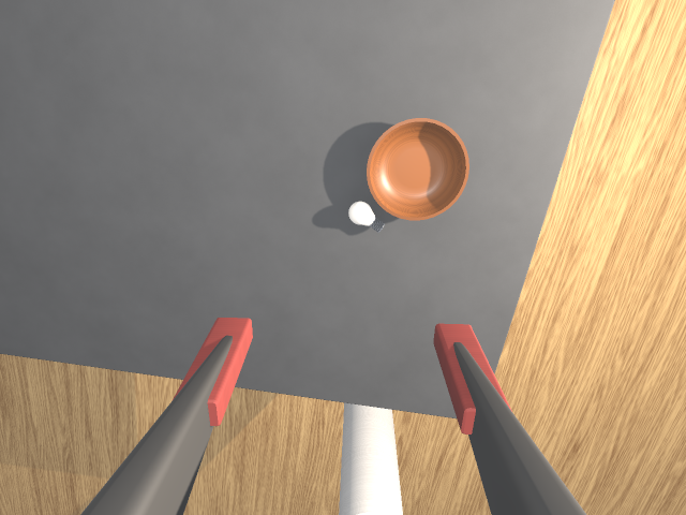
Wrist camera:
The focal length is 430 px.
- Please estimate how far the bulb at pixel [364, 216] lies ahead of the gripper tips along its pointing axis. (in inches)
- It's 11.2 inches.
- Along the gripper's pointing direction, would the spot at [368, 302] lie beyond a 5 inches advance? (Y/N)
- Y
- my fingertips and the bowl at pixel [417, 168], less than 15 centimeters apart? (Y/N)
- N
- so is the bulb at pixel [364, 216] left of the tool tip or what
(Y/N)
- N
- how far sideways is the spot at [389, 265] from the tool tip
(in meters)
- Maybe 0.046 meters to the right.
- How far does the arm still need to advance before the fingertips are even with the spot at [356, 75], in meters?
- 0.312 meters in the pointing direction.
